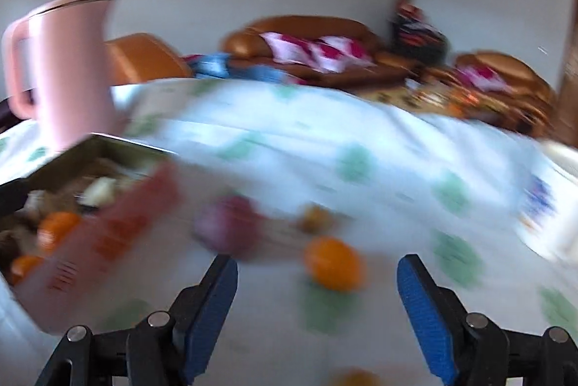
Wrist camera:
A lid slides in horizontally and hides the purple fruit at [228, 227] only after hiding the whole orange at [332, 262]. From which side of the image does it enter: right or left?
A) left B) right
B)
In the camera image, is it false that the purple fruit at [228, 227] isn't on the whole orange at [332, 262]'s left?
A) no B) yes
B)
